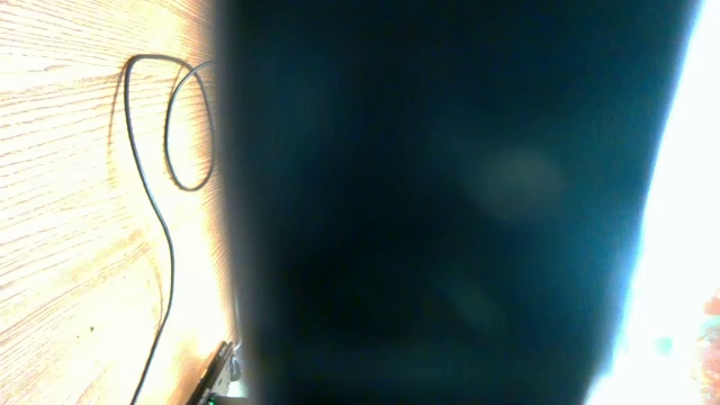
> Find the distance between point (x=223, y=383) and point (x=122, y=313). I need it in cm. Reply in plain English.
About 31.5 centimeters.
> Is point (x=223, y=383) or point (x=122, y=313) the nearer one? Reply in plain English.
Point (x=122, y=313) sits closer.
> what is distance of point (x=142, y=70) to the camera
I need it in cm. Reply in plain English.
41.2 centimeters, roughly.
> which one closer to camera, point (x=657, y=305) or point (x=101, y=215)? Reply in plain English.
point (x=101, y=215)
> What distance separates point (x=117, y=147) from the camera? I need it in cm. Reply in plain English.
37.8 centimeters.
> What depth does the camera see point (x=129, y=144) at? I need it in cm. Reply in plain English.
Its depth is about 39.6 centimeters.
